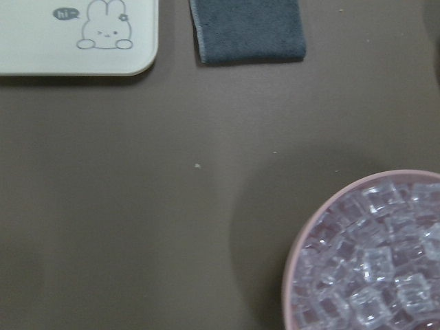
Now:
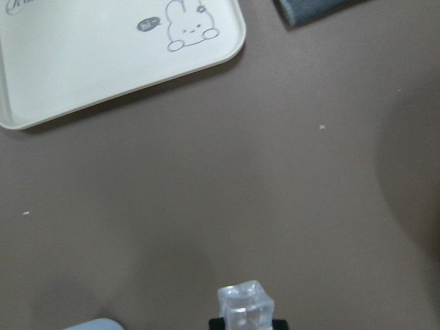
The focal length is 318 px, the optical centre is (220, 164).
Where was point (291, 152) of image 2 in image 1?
[163, 182]
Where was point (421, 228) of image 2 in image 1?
[255, 284]
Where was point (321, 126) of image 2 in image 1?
[196, 165]
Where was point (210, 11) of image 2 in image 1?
[131, 22]
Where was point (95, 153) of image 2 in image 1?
out of view
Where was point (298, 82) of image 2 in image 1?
[191, 117]
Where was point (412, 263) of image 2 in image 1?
[238, 315]
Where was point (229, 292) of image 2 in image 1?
out of view
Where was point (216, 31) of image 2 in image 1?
[130, 44]
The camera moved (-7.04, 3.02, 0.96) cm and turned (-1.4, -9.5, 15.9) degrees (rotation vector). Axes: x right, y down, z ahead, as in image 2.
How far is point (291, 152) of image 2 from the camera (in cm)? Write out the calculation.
Same point in image 1: (163, 182)
Lens distortion: small
Without the rotation = (163, 182) rotated by (1.4, 9.5, -15.9) degrees = (222, 182)
Parallax in x = 222 − 291 = -69 px
Pixels from centre = 222 − 220 = 2 px
Depth = (focal length × move right − pixels from centre × move ahead) ÷ parallax = (318 × (-7.04) − 2 × 0.96) ÷ (-69) = (-2238.72 − 1.92) ÷ (-69) = -2240.64 ÷ (-69) = 32.5 cm
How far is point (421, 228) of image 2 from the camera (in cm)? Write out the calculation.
Same point in image 1: (255, 284)
Lens distortion: small
Without the rotation = (255, 284) rotated by (1.4, 9.5, -15.9) degrees = (341, 258)
Parallax in x = 341 − 421 = -80 px
Pixels from centre = 341 − 220 = 121 px
Depth = (focal length × move right − pixels from centre × move ahead) ÷ parallax = (318 × (-7.04) − 121 × 0.96) ÷ (-80) = (-2238.72 − 116.16) ÷ (-80) = -2354.88 ÷ (-80) = 29.4 cm
